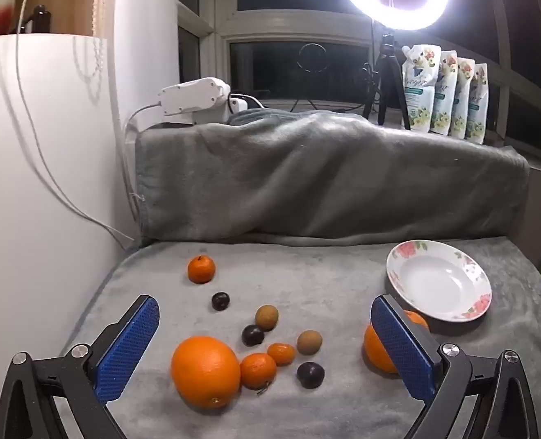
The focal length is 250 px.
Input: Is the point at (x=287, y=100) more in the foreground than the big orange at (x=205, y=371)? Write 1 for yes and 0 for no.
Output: 0
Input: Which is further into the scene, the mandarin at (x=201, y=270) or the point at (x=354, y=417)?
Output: The mandarin at (x=201, y=270), by depth.
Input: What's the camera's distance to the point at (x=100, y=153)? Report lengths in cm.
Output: The depth is 33.2cm.
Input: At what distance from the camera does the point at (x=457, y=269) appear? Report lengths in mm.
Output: It's 322mm away.
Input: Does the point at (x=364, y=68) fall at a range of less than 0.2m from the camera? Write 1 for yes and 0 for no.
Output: 0
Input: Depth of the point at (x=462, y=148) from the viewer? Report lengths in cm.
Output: I'd say 34.7cm.
